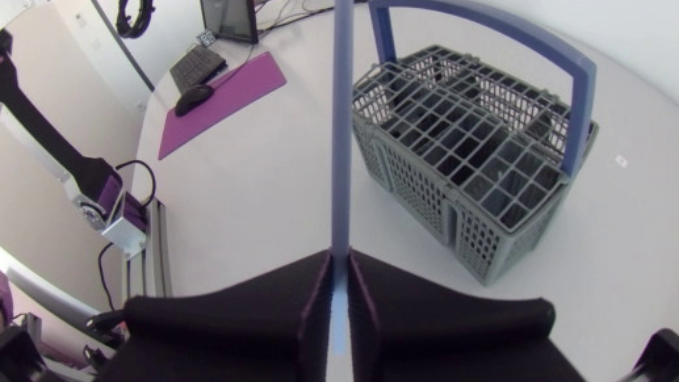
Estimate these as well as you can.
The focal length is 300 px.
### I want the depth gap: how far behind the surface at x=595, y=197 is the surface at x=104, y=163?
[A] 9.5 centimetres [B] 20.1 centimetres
A

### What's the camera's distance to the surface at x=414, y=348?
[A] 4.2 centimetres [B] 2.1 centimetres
A

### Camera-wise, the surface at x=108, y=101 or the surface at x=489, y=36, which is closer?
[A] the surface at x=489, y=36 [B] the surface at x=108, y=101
A

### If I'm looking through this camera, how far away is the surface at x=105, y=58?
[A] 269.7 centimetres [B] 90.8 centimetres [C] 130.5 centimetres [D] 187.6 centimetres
D

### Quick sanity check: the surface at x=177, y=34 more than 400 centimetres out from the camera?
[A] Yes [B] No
B

